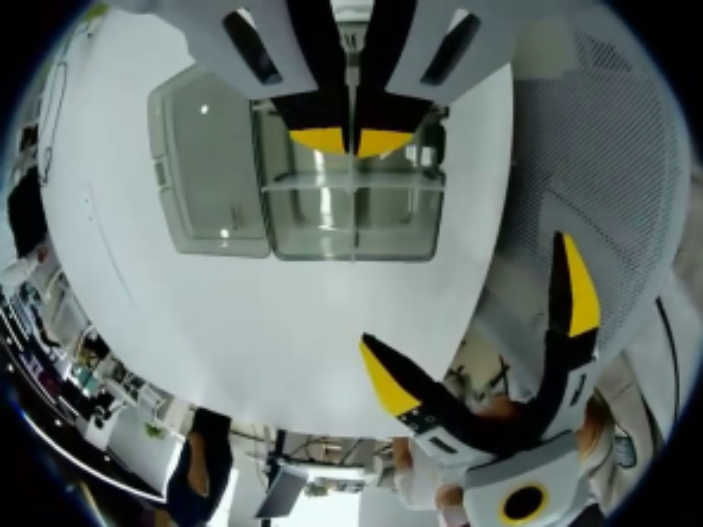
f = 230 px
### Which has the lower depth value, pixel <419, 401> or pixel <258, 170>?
pixel <419, 401>

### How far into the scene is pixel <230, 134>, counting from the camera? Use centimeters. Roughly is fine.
13 centimeters

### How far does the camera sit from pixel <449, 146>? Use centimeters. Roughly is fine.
16 centimeters

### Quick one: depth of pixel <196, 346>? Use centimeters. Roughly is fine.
33 centimeters

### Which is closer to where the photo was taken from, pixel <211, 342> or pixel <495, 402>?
pixel <495, 402>

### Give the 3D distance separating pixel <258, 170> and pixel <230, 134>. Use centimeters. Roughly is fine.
4 centimeters

